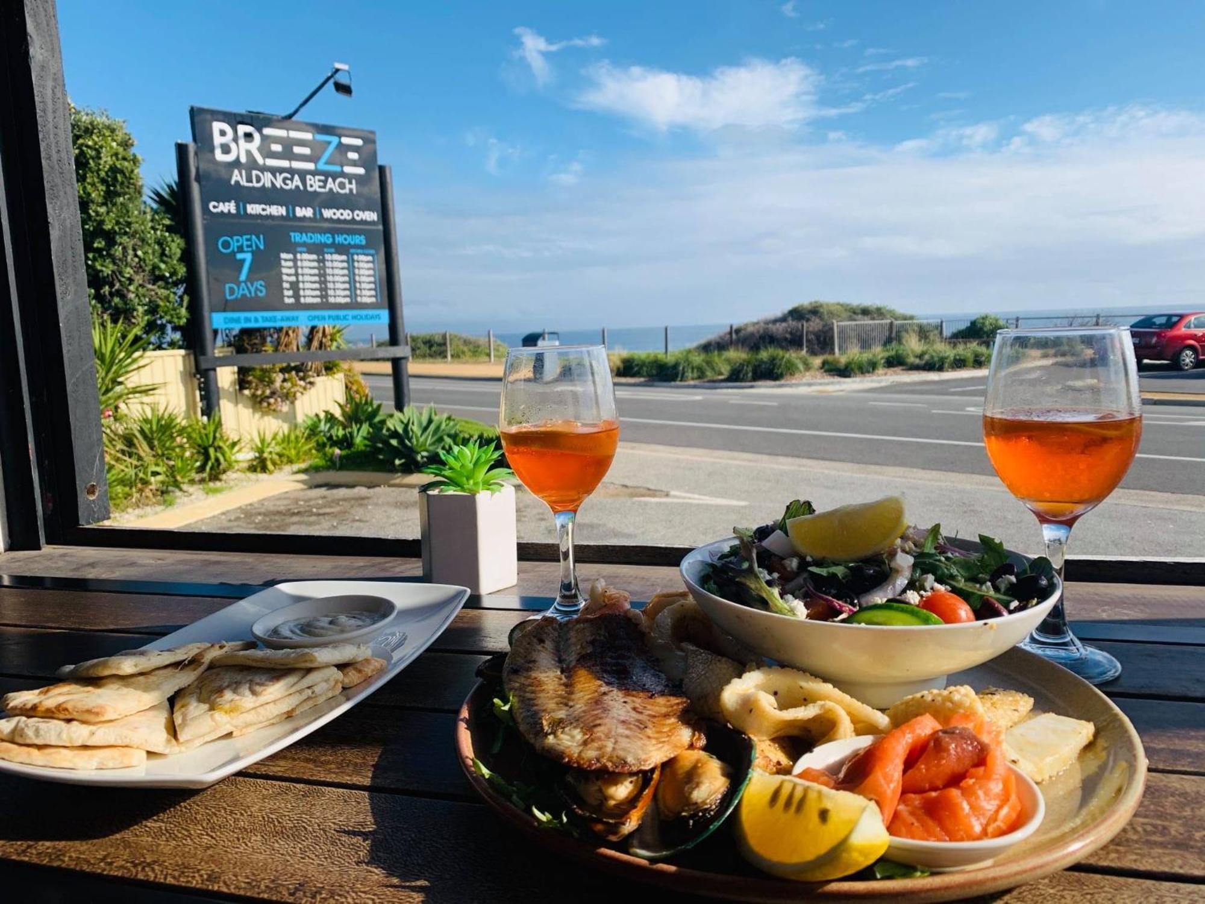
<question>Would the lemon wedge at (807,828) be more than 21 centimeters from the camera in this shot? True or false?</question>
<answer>true</answer>
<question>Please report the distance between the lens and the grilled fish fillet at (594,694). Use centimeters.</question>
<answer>53.4</answer>
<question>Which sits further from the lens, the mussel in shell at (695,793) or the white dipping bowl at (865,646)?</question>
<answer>white dipping bowl</answer>
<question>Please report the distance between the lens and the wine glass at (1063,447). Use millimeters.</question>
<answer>691</answer>
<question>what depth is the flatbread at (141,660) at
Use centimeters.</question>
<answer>61.7</answer>
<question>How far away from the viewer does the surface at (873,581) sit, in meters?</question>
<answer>0.617</answer>
